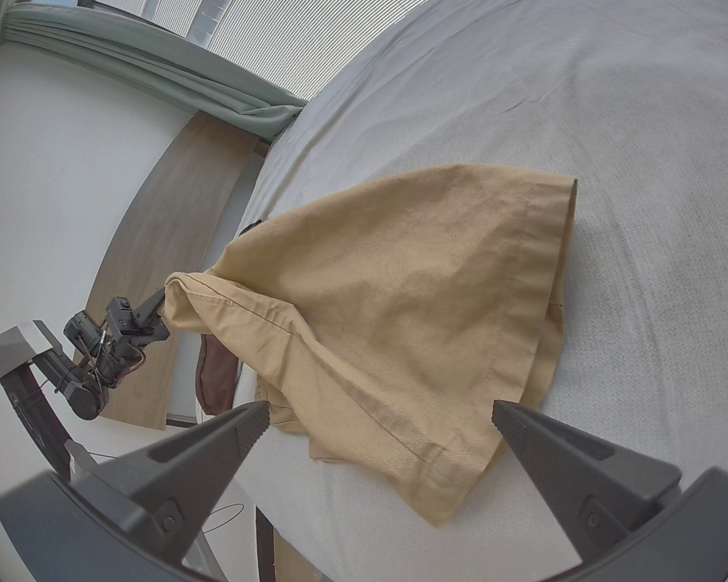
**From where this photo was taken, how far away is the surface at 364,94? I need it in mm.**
From the lens, the surface at 364,94 is about 443 millimeters away.

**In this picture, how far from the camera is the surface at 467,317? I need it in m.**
The camera is separated from the surface at 467,317 by 0.118 meters.

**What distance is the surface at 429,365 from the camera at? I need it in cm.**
The distance between the lens and the surface at 429,365 is 13.3 centimeters.

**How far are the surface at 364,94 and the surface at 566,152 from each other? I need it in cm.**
The estimated distance from the surface at 566,152 to the surface at 364,94 is 49.3 centimeters.

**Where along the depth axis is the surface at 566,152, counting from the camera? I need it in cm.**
The surface at 566,152 sits 11.8 centimeters from the camera.

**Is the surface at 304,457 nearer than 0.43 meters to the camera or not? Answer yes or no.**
Yes

